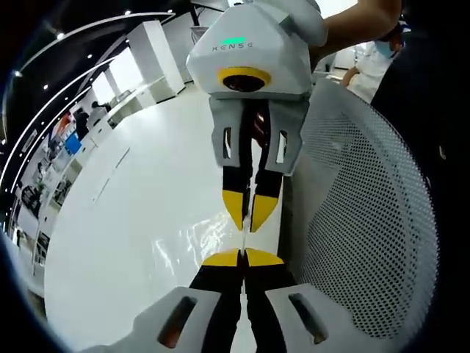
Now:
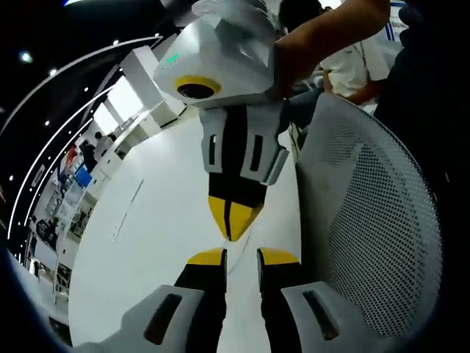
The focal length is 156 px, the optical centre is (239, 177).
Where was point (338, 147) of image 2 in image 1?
[330, 135]
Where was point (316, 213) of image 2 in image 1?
[297, 201]
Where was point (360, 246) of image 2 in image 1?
[342, 241]
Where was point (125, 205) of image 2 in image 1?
[107, 173]
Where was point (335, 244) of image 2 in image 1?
[314, 236]
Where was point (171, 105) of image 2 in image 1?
[170, 82]
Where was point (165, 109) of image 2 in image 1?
[164, 86]
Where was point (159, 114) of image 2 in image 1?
[157, 89]
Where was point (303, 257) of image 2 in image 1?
[278, 246]
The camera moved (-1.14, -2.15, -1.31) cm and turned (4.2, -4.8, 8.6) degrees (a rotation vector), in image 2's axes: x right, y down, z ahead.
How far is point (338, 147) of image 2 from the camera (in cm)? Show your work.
In image 1: (330, 135)
Lens distortion: too large to triangulate
Depth by eye ≈ 19.1 cm
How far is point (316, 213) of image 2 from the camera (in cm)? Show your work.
In image 1: (297, 201)
Lens distortion: too large to triangulate
Depth by eye ≈ 22.8 cm
